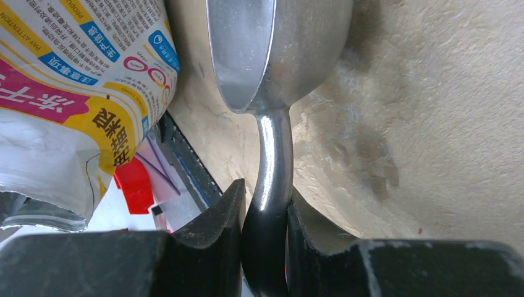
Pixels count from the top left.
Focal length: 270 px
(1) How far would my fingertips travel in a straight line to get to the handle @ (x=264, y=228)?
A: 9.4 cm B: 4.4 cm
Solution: B
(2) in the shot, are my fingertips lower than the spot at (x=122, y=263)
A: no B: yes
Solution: A
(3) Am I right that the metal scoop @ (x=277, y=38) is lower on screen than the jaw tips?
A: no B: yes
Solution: A
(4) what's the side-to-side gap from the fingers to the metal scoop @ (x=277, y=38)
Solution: 0.5 cm right
